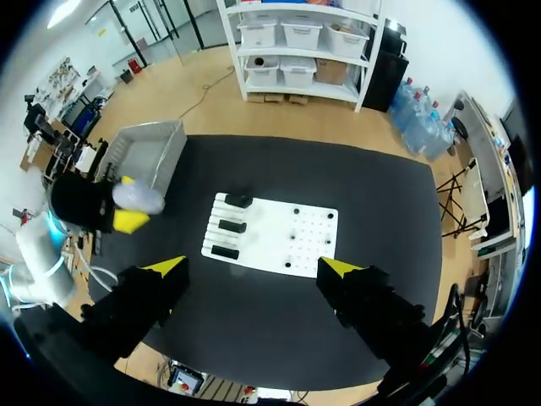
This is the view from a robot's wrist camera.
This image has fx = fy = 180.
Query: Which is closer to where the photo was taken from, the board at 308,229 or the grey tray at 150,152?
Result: board
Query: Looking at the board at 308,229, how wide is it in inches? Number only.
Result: 6.2
